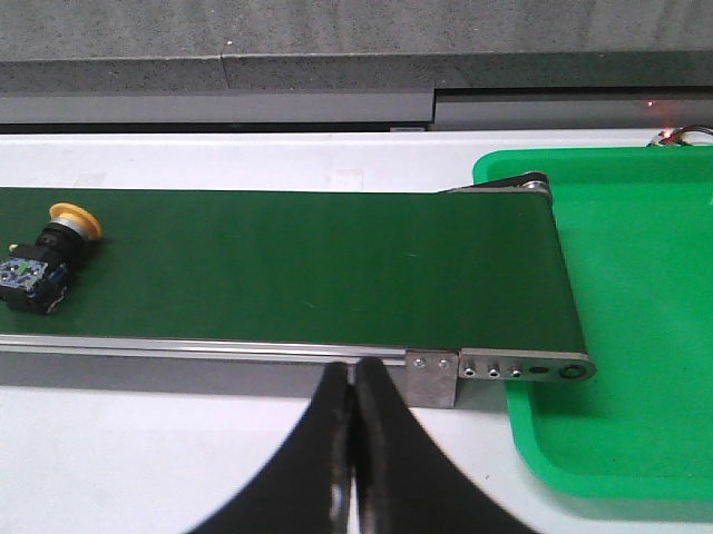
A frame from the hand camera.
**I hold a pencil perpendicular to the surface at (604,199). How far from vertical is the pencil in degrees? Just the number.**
0

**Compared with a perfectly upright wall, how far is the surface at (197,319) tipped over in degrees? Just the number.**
89

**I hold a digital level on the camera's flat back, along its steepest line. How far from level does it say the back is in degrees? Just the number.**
42

